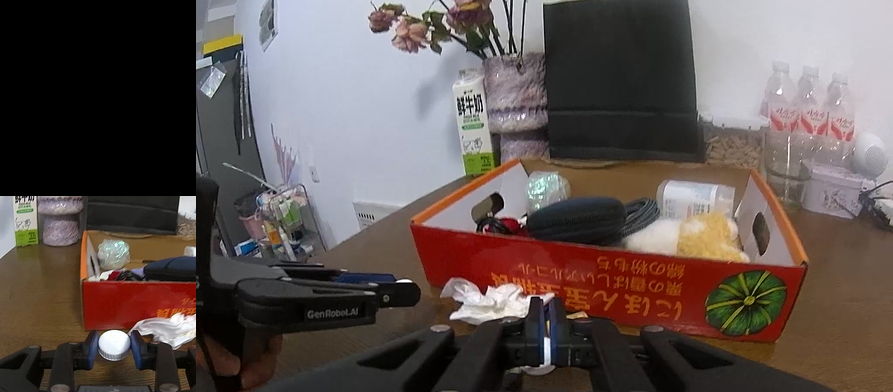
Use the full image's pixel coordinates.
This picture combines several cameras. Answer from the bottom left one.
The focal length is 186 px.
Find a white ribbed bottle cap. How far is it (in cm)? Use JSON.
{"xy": [114, 344], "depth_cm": 13.5}
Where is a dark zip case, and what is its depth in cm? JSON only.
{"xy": [186, 269], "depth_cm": 22.3}
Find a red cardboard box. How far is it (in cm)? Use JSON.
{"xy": [166, 304], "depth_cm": 21.7}
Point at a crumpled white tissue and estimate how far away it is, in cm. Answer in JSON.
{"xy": [171, 327], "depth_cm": 18.8}
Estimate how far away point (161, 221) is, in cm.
49.6
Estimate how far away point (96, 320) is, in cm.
21.8
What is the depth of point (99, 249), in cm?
37.7
